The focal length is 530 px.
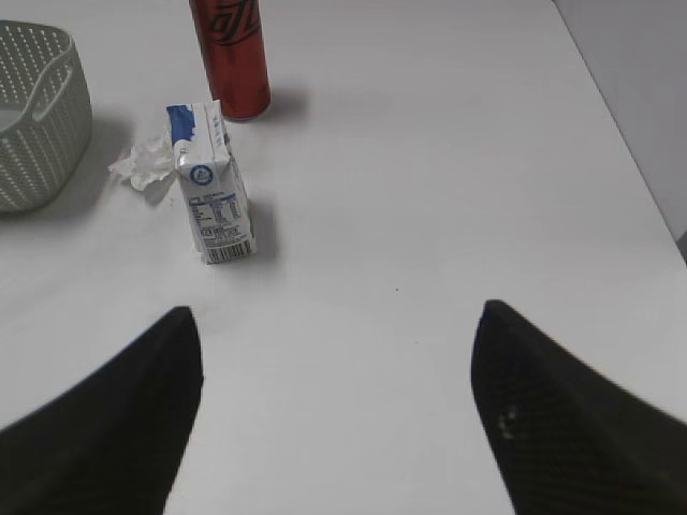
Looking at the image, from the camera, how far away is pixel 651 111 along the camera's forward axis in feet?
1.435

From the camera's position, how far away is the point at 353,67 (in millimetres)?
541

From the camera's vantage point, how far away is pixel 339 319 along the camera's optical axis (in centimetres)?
36.6

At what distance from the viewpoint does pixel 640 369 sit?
1.122 ft

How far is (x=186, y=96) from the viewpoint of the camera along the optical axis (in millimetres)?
515

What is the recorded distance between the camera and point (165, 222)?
16.51 inches

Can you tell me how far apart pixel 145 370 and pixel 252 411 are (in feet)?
0.834

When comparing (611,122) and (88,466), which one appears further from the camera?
(611,122)

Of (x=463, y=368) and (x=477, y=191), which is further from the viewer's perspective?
(x=477, y=191)

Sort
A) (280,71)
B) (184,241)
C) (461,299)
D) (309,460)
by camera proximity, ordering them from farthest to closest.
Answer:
(280,71) > (184,241) > (461,299) > (309,460)

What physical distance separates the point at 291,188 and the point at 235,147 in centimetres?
7.2

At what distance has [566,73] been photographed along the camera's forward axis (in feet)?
1.740

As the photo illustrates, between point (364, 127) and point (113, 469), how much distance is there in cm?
43.4

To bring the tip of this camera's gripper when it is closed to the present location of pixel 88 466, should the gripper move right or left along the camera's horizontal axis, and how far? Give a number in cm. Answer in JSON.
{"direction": "left", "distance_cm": 3.2}

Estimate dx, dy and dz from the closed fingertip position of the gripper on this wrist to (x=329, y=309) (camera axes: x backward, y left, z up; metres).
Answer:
(-0.250, 0.011, -0.025)

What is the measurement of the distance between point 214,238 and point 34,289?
0.139m

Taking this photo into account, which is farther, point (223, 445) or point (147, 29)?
point (147, 29)

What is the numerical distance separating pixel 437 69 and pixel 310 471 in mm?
400

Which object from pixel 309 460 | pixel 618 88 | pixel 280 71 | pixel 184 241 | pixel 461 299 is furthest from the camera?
pixel 280 71

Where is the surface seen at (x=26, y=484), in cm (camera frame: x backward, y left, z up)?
(-6.0, 3.6, -2.8)

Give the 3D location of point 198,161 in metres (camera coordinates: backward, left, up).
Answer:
(-0.319, 0.089, 0.046)

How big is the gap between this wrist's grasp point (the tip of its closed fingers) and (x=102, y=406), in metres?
0.055

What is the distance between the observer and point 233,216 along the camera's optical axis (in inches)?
13.97

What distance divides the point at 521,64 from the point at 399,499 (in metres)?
0.430

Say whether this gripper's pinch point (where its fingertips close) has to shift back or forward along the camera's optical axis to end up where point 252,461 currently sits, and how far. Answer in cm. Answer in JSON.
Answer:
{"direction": "forward", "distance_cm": 18.9}

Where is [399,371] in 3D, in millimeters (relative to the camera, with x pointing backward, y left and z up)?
(-342, -35, -87)

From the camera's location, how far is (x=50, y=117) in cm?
38.4
